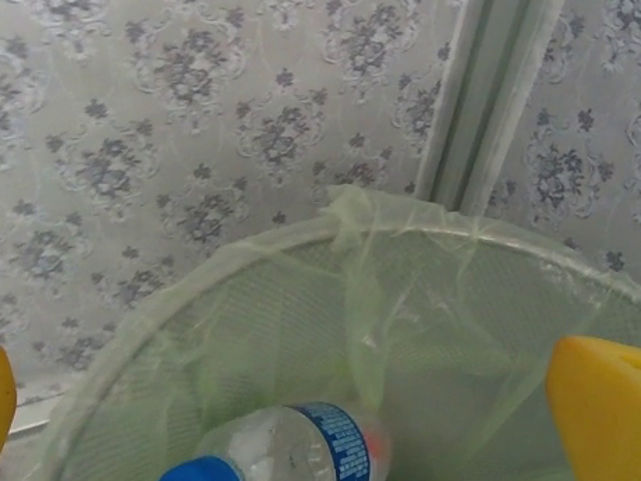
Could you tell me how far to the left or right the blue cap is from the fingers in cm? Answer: left: 2.4
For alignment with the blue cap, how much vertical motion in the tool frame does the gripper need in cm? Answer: down: 10.3
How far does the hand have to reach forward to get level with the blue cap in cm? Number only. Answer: 5.2
